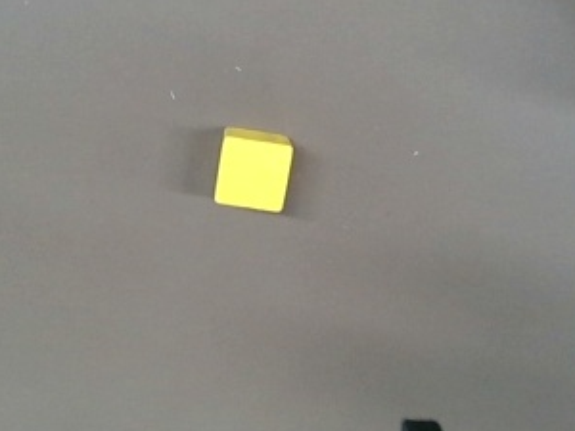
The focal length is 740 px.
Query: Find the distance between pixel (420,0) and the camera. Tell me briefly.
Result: Around 54.7 centimeters.
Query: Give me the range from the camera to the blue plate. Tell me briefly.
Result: I can't tell, because I don't see any blue plate.
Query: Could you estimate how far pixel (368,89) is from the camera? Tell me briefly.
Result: The depth is 56.3 centimeters.
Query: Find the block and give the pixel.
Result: (253,171)
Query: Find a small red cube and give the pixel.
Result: I can't see the small red cube here.
